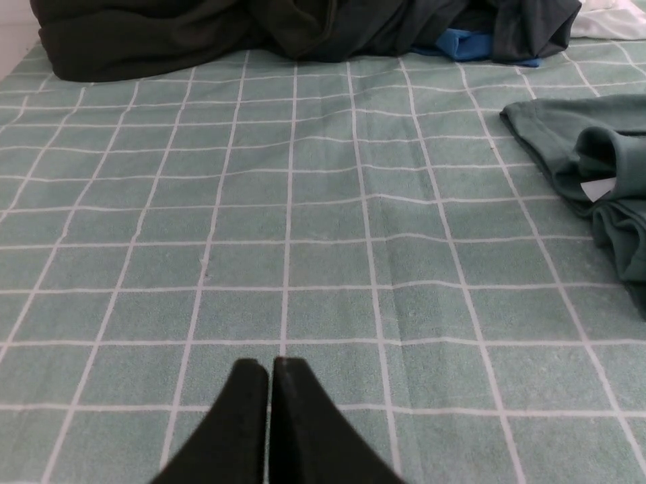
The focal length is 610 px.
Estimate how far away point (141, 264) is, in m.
0.356
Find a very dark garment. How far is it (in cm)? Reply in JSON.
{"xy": [147, 33], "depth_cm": 54.8}
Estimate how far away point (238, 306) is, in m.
0.322
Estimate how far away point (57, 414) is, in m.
0.279
